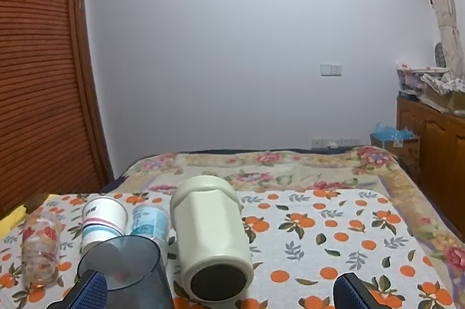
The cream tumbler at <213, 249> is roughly 70 mm across.
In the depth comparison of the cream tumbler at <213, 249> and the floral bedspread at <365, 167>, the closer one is the cream tumbler.
